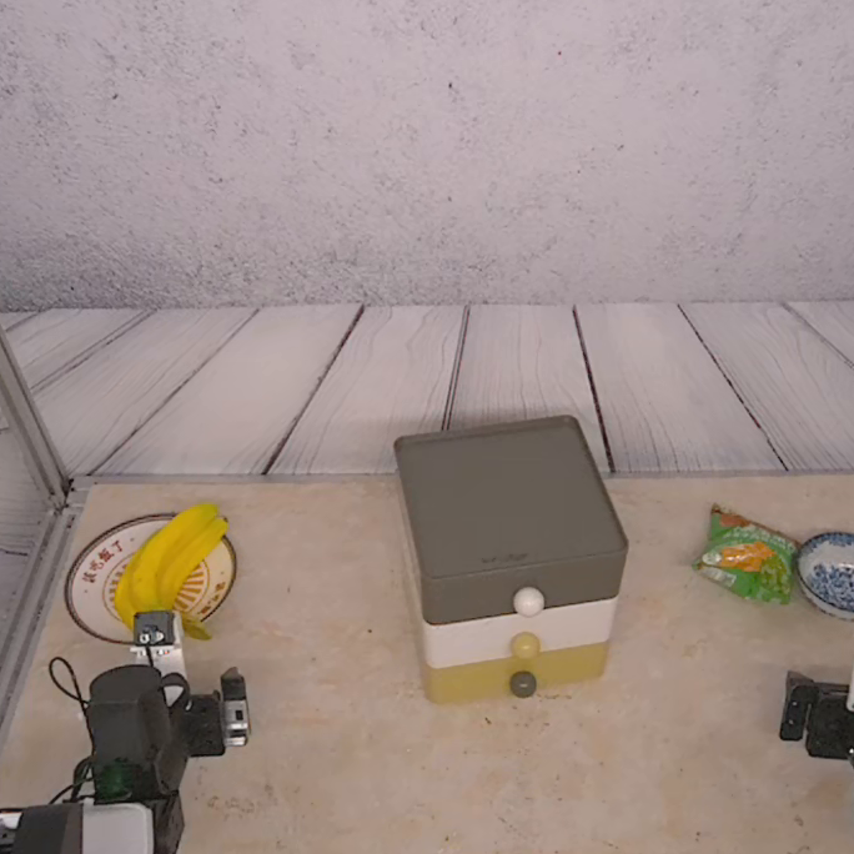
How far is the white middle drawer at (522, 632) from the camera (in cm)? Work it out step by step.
Endpoints: (423, 645), (621, 620)
Actual span ≈ 20.1 cm
Span in pixels = sqrt((621 - 423)^2 + (645 - 620)^2) = 200 px
Focal length ≈ 940 px
Distance from the camera = focal length * actual span / span in pixels = 940 * 20.1 / 200 = 94.5 cm
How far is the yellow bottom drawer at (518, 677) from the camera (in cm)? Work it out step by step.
Endpoints: (428, 689), (608, 665)
Actual span ≈ 19.5 cm
Span in pixels = sqrt((608 - 428)^2 + (689 - 665)^2) = 182 px
Distance from the camera = focal length * actual span / span in pixels = 940 * 19.5 / 182 = 100.7 cm
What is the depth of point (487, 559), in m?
0.882
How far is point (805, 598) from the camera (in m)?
1.065
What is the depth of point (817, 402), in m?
1.190
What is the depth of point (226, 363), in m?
1.137
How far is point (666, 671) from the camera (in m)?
1.050
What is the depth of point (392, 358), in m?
1.131
